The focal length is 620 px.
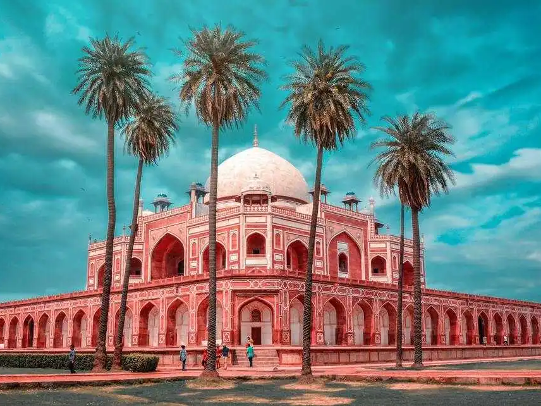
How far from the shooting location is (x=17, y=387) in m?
19.7

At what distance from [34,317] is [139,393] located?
1690 inches

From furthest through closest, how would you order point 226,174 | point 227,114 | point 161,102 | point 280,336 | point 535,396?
point 226,174, point 280,336, point 161,102, point 227,114, point 535,396

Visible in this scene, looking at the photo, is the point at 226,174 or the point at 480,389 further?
the point at 226,174

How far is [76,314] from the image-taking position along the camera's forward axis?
53.4 meters

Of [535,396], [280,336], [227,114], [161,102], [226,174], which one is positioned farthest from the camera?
[226,174]

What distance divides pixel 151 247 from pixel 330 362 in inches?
1055

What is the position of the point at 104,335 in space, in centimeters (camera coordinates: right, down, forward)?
(-773, 617, 2888)

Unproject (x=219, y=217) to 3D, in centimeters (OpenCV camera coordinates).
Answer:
(-422, 118, 5149)

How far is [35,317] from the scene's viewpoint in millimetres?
57708

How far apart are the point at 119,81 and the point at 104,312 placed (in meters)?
10.9

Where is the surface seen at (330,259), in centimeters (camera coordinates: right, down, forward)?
(526, 498, 5480)

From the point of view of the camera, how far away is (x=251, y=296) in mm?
40241

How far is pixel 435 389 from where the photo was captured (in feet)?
61.9

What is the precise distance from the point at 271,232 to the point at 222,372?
21949 mm

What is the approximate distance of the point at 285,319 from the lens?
39823mm

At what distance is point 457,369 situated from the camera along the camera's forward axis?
93.2ft

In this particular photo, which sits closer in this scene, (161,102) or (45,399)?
(45,399)

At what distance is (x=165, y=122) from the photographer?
107 feet

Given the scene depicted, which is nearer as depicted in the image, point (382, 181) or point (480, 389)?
point (480, 389)

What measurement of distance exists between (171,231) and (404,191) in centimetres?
2784

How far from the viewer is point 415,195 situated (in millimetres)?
33479

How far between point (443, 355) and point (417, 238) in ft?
51.0
